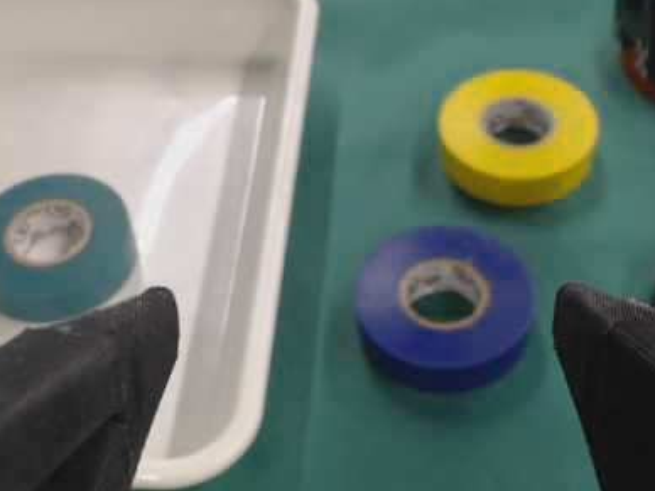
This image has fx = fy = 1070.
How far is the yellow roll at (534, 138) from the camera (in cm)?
49.7
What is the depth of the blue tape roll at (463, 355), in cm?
44.1
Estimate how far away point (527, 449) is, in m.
0.419
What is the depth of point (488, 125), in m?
0.519
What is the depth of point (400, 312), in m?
0.442
